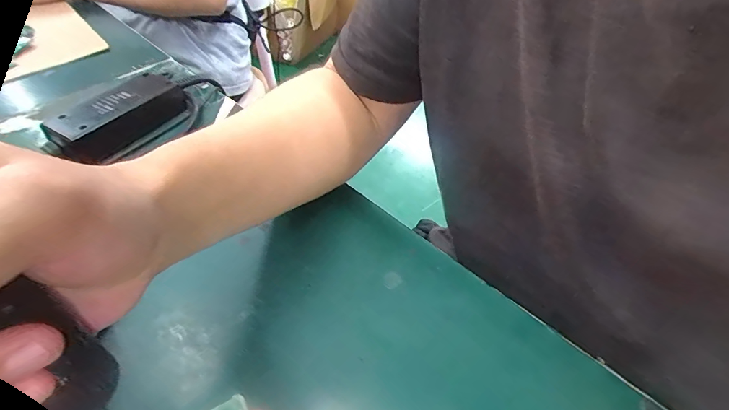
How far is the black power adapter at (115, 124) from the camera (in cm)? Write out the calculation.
Edges: (53, 154), (181, 86)
Actual span ≈ 13.9 cm
Span in the image = √((181 − 53)² + (154 − 86)²) = 145 px
Focal length ≈ 400 px
Depth = focal length × actual span ÷ span in the image = 400 × 13.9 ÷ 145 = 38.3 cm
